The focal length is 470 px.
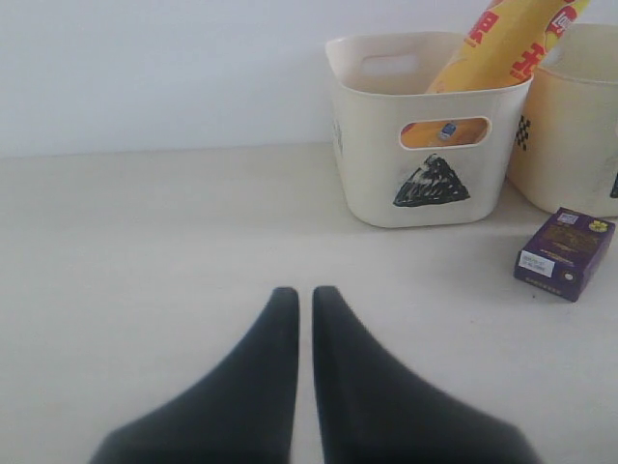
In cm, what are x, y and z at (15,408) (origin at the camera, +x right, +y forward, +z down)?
(-19.5, 32.1, 13.2)

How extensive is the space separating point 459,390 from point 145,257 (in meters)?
0.304

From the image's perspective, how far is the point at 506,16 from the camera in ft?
1.309

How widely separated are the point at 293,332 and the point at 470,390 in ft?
0.877

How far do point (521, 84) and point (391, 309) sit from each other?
0.220 m

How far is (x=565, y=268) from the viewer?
0.373 m

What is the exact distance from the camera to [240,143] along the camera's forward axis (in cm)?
68.5

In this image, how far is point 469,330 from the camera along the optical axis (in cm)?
36.0

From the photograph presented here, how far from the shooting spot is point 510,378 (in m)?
0.321

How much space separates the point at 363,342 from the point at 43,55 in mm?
664

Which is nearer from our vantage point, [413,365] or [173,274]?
[413,365]

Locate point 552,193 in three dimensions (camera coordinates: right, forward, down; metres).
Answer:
(0.245, 0.478, -0.017)

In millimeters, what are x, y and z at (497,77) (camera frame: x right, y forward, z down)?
(168, 423, -117)

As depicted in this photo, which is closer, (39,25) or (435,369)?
(435,369)

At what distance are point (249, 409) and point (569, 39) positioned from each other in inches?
27.55

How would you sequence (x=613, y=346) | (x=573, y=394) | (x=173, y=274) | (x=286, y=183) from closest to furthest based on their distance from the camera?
(x=573, y=394)
(x=613, y=346)
(x=173, y=274)
(x=286, y=183)

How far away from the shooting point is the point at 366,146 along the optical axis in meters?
0.436

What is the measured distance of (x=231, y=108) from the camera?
65.6 centimetres

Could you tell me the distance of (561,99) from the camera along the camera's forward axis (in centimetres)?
43.1

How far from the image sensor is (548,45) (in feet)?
1.340

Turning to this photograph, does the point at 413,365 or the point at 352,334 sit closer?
the point at 352,334

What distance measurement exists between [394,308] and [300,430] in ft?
0.415

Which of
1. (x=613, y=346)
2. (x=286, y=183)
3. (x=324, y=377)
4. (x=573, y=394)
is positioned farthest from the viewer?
(x=286, y=183)
